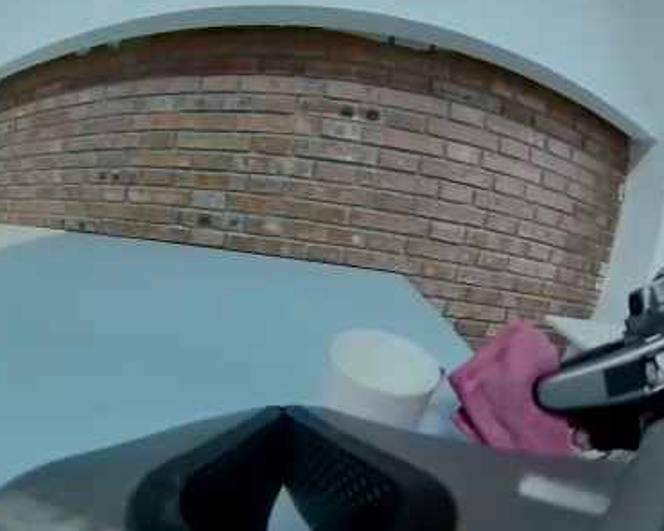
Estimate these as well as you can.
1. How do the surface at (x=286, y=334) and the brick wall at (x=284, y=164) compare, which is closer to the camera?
The surface at (x=286, y=334) is closest.
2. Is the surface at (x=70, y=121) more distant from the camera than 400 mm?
yes
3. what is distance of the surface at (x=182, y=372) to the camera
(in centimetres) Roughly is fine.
The surface at (x=182, y=372) sits about 26 cm away.
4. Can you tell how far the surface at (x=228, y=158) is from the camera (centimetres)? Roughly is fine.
It's 71 cm away.
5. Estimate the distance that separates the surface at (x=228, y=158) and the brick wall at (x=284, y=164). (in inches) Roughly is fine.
About 6 in, straight-line.
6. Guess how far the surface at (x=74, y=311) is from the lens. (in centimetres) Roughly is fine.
30 cm from the camera.
